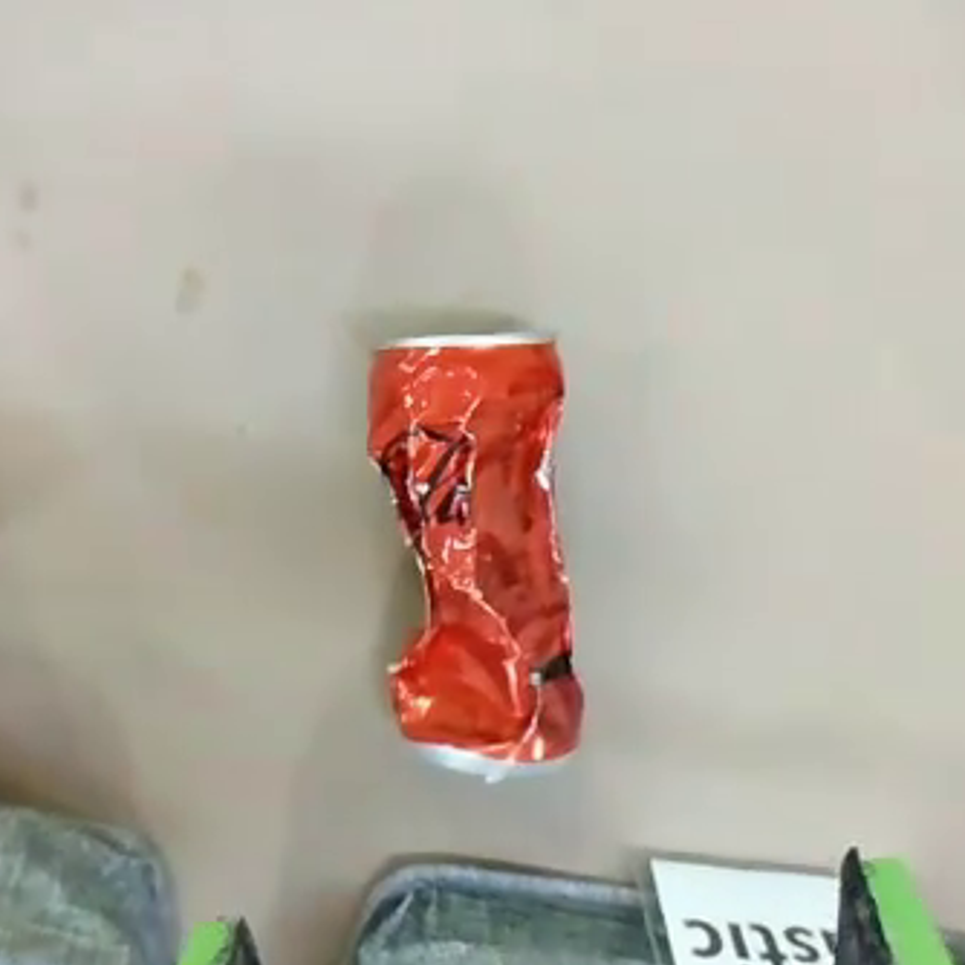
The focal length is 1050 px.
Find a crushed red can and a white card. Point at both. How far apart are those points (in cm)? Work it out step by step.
Crushed red can: at (463, 405), depth ≈ 26.0 cm
White card: at (752, 931), depth ≈ 33.6 cm
Offset across the image ≈ 18.2 cm
Depth offset = 33.6 - 26.0 = 7.6 cm
Total distance = √(offset across the image² + depth offset²) = √(18.2² + 7.6²) = 19.7 cm
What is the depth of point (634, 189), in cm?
29.7
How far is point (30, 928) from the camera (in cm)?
25.8
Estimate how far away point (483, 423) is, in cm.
26.3
